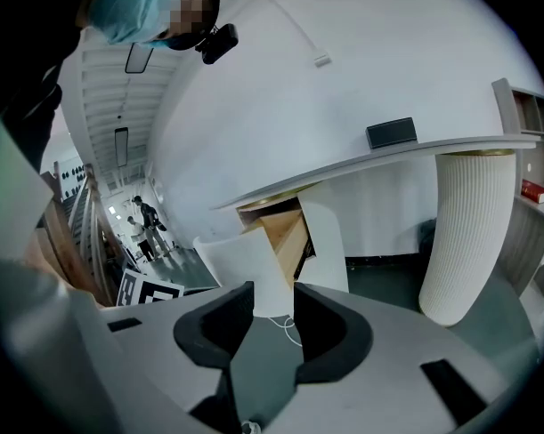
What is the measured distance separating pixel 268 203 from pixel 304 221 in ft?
0.409

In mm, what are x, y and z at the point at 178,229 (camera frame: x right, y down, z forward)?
(-2065, 269, 2628)

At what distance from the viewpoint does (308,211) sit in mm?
387

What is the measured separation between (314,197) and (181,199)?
7.303 ft

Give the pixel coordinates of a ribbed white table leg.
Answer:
[466,237]

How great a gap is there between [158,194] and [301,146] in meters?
3.394

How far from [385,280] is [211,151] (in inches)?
67.26

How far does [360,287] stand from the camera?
2.272 feet

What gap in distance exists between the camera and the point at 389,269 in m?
0.686

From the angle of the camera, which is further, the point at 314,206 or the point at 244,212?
the point at 244,212

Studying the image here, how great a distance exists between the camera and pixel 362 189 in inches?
25.99

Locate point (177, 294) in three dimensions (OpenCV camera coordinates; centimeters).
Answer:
(-12.7, 10.5, 14.5)

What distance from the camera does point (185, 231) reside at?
241.2 centimetres

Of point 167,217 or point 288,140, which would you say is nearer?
point 288,140

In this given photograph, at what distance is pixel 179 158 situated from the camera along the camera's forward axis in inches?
58.79

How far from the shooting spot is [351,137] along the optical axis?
0.580 meters

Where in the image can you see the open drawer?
[284,233]

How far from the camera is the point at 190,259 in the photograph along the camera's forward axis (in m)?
2.341

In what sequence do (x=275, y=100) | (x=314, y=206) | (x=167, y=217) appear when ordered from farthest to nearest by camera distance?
(x=167, y=217) > (x=275, y=100) > (x=314, y=206)
